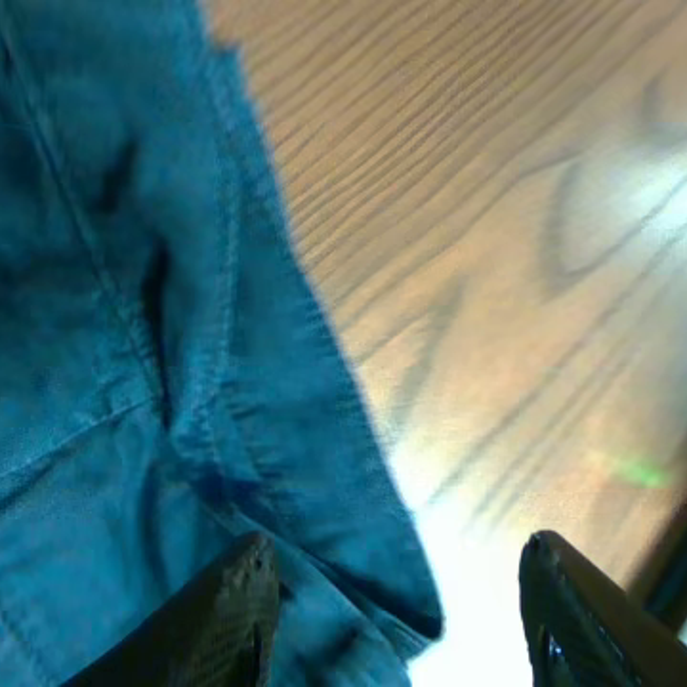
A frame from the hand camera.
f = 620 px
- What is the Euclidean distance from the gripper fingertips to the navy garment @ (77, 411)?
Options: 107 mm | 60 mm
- 107 mm
